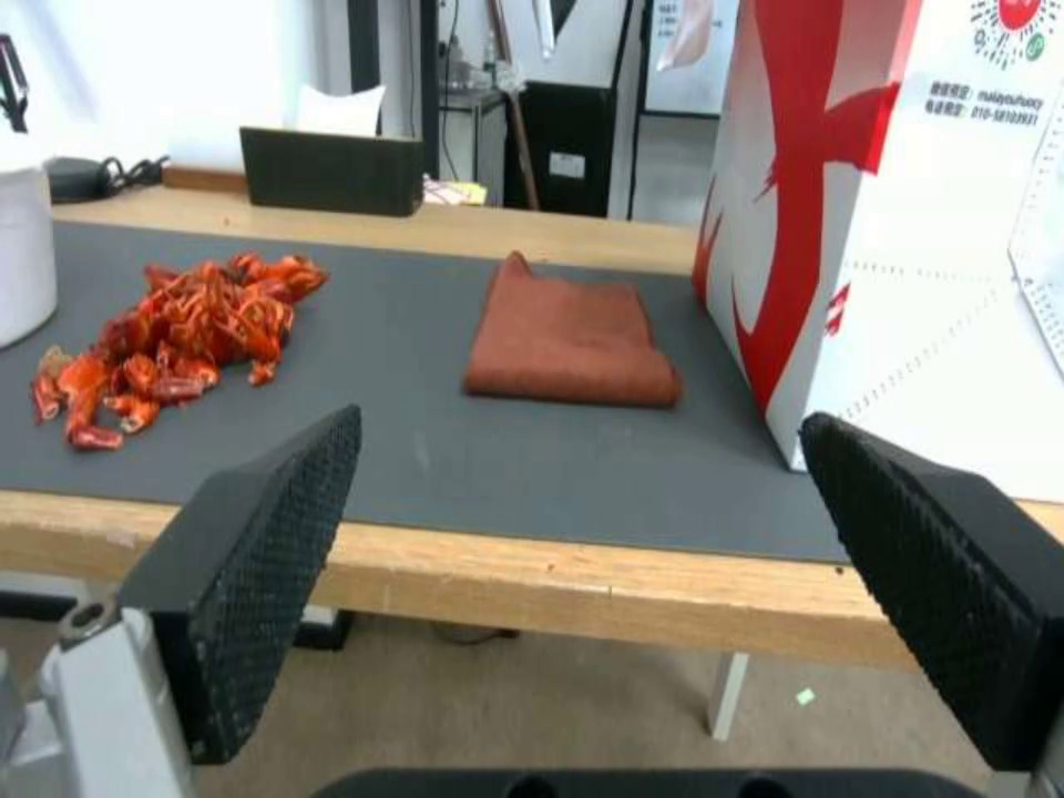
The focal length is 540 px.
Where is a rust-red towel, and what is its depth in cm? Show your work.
Pixel: (555, 339)
Opposite edges: (480, 321), (652, 336)
Size in pixels = sqrt((652 - 480)**2 + (336 - 321)**2) = 173 px
Physical size ~ 13.9 cm
Distance from the camera = focal length * physical size / size in pixels = 540 * 13.9 / 173 = 43.4 cm
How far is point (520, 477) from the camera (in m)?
0.306
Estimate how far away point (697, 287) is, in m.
0.568
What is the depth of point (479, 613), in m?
0.253
